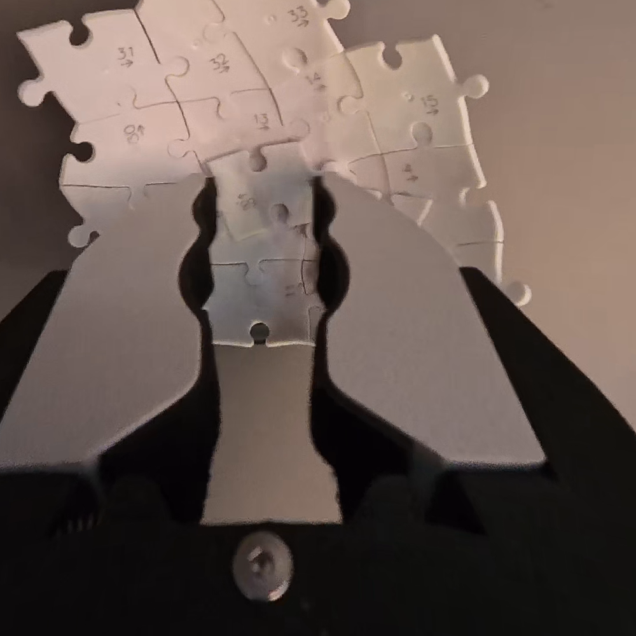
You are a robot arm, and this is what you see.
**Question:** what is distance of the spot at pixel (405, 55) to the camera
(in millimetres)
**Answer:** About 116 millimetres from the camera.

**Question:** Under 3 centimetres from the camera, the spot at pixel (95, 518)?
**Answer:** nope

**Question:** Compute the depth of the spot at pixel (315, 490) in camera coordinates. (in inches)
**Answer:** Approximately 7.2 inches.

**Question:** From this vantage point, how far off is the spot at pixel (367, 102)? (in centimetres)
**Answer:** Maybe 12.3 centimetres.

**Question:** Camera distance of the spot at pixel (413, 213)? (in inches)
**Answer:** About 5.3 inches from the camera.

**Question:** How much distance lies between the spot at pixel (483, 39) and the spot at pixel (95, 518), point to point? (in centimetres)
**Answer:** Somewhere around 15.5 centimetres.

